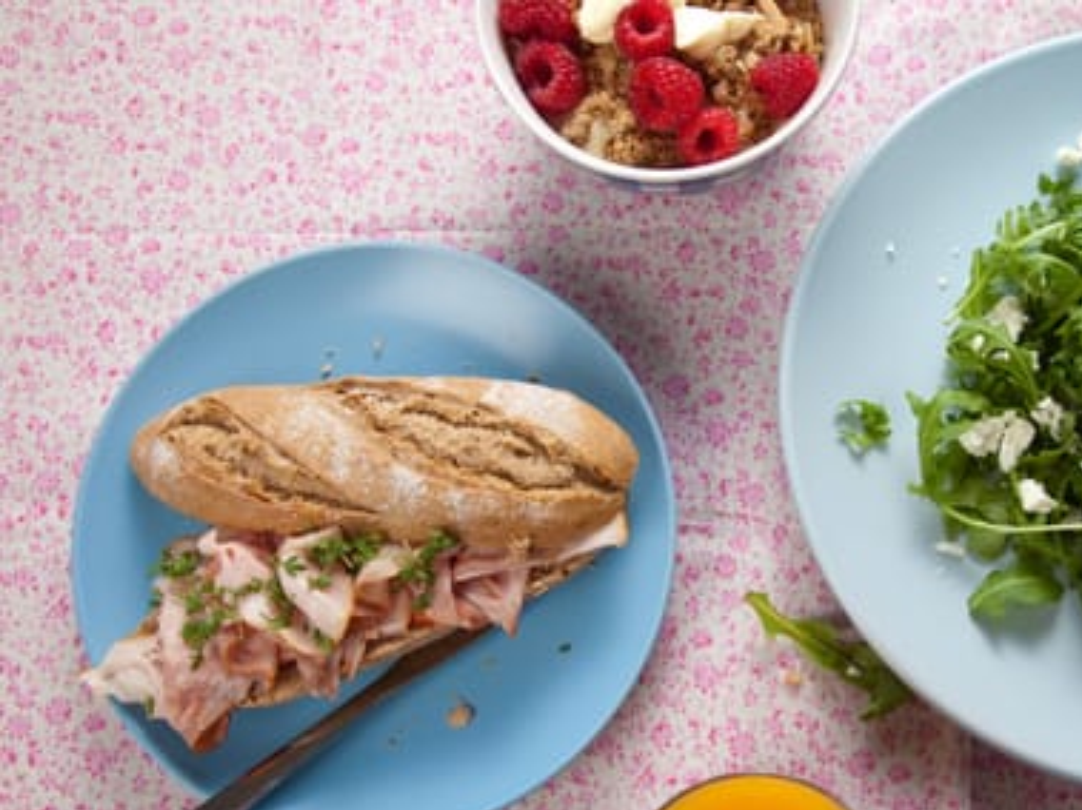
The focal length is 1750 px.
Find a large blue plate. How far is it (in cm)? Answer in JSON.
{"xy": [483, 677], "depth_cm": 63.1}
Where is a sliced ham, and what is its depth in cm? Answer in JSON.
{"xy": [309, 626], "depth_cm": 59.8}
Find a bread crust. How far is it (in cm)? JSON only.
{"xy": [395, 457], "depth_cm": 59.5}
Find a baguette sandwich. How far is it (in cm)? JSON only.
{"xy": [355, 531], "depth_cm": 60.0}
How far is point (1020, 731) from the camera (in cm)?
60.2
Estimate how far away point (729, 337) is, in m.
0.656
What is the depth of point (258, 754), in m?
0.628
